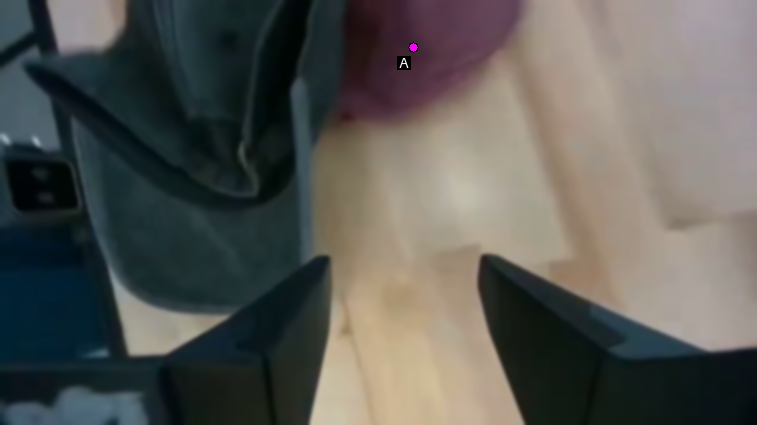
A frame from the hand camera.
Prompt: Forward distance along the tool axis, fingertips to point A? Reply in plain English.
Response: To be level with point A, the gripper must still advance 134 mm.

